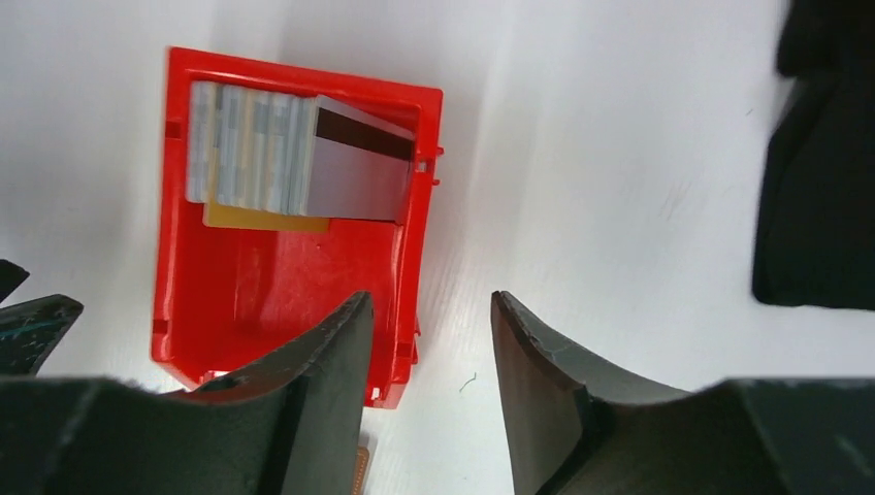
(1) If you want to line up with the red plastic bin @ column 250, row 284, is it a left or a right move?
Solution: Left.
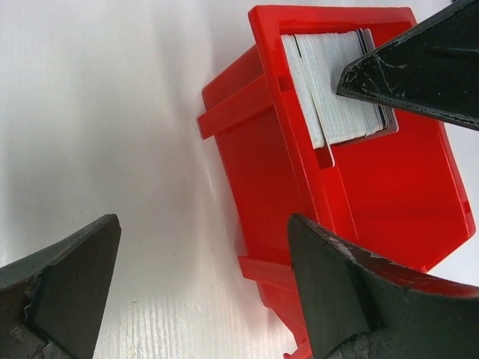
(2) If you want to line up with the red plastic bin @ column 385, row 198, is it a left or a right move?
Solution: Right.
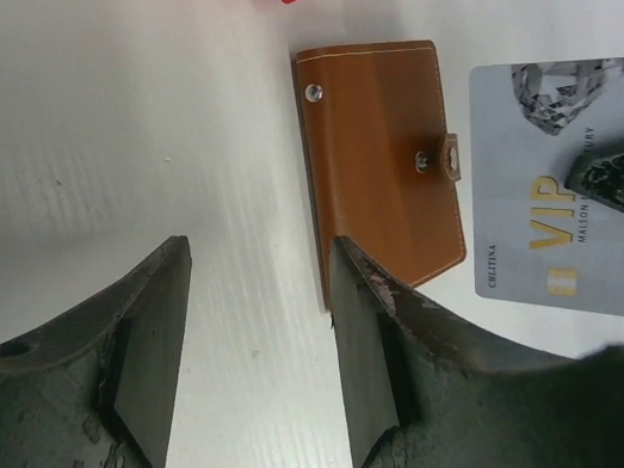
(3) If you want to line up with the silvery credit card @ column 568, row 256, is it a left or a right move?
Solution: Right.
